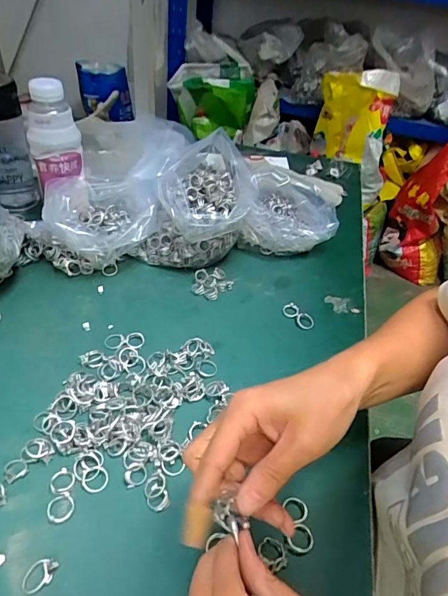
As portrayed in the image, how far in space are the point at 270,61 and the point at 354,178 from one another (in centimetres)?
119.6

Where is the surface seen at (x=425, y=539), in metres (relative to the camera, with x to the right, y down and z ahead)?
(0.110, 0.132, 0.232)

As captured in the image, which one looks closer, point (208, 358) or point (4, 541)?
point (4, 541)

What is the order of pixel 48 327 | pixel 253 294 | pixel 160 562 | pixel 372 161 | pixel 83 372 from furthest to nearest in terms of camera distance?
pixel 372 161 > pixel 253 294 > pixel 48 327 > pixel 83 372 > pixel 160 562

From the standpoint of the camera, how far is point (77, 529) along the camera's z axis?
1.093 feet

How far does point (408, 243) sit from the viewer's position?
1.788m

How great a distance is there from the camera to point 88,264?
1.862 ft

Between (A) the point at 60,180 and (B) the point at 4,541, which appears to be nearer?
(B) the point at 4,541

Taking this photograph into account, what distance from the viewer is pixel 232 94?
5.227 ft

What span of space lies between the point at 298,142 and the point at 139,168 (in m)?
1.273

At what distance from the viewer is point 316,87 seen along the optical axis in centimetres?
169.8

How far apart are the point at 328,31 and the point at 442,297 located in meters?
1.646

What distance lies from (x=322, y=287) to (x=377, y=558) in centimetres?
33.8

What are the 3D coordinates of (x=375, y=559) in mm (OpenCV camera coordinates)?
(117, 203, 331)

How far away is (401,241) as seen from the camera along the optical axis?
1.796 metres

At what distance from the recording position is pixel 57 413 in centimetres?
40.7

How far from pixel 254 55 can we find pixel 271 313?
63.51 inches

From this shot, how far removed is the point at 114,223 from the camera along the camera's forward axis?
59.4cm

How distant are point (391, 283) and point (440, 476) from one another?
1.850 metres

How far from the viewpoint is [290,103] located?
1.778m

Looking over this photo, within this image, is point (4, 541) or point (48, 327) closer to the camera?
point (4, 541)

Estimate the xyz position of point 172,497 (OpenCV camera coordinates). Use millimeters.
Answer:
(-43, 167, 356)

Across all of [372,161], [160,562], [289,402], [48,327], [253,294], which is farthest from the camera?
[372,161]
